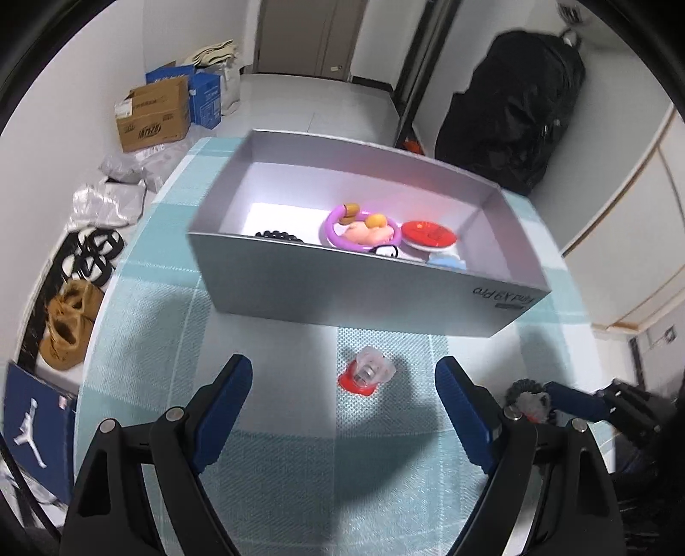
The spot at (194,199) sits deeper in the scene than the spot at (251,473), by three inches.
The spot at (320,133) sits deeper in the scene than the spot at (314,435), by thirty-nine inches.
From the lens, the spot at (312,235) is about seven inches away.
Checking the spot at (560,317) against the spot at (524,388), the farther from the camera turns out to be the spot at (560,317).
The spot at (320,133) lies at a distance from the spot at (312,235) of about forty-six inches.
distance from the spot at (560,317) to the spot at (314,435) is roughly ten inches
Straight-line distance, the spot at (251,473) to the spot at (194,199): eight inches.
